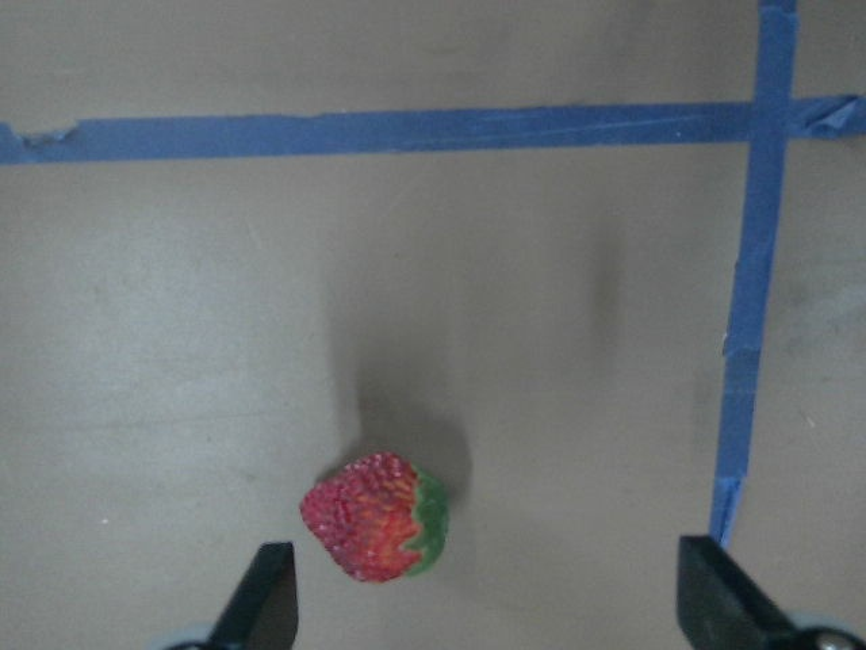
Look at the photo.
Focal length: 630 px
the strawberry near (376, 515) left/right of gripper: Left.
